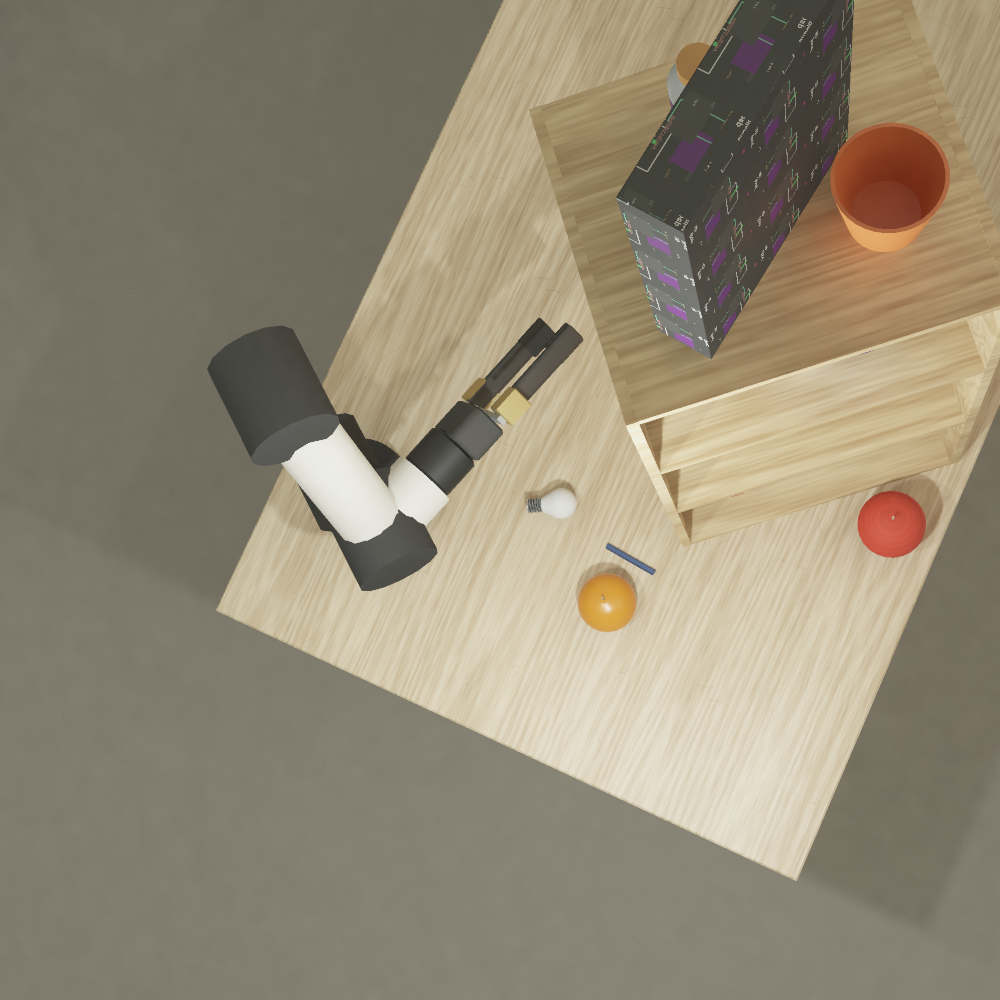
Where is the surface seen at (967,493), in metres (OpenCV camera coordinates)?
(0.724, -0.010, 2.592)

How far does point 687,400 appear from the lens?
126.2cm

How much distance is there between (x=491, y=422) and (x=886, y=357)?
1.371ft

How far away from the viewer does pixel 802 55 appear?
1.02m

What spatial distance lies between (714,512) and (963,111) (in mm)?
527

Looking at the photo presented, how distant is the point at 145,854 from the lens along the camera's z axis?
8.932ft

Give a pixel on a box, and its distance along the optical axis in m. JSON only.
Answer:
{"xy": [738, 162], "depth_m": 1.021}

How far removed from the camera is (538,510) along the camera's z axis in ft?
6.02

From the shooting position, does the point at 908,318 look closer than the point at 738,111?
No

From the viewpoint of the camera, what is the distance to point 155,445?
285.5 cm

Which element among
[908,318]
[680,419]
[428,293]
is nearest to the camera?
[908,318]

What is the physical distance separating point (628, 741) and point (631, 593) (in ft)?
0.52

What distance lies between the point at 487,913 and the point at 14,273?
1.39 meters

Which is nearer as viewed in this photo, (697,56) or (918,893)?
(697,56)

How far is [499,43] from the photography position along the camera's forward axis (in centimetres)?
197.2

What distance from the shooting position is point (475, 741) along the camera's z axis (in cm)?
265.9

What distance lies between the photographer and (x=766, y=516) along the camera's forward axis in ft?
5.91

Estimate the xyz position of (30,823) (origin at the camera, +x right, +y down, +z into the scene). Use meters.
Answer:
(-0.777, 0.535, 2.768)
